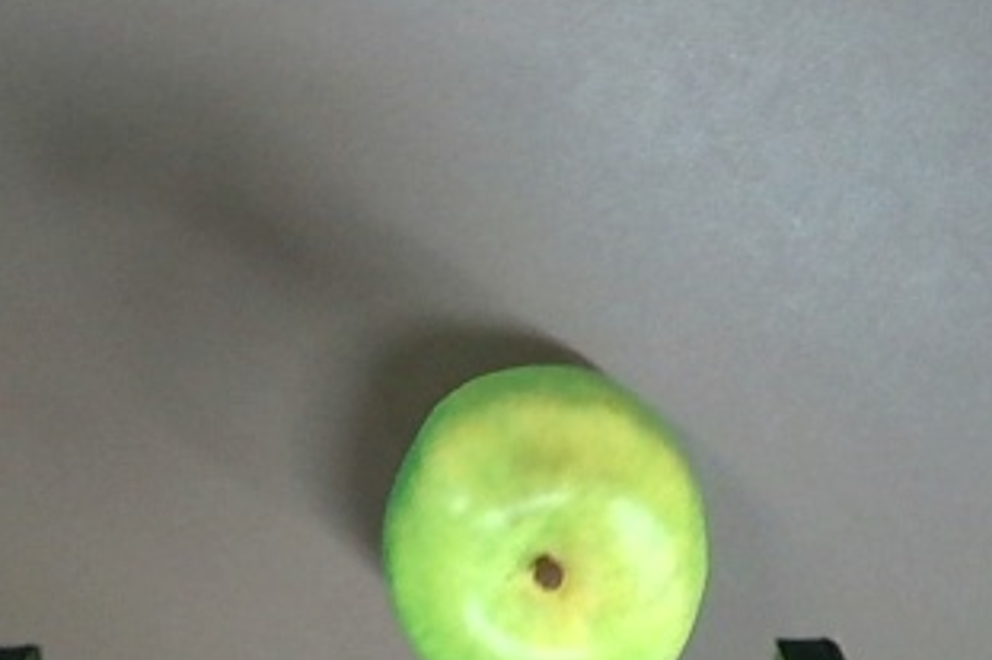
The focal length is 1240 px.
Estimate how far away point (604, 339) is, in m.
0.323
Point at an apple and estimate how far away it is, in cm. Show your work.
Position in the image: (547, 543)
Edge pixels: (384, 542), (706, 542)
Size in pixels = 706 − 384 = 322 px
Physical size ≈ 6.9 cm
Depth = focal length × physical size / size in pixels = 1240 × 6.9 / 322 = 26.6 cm
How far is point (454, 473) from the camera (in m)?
0.259
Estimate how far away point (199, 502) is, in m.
0.327
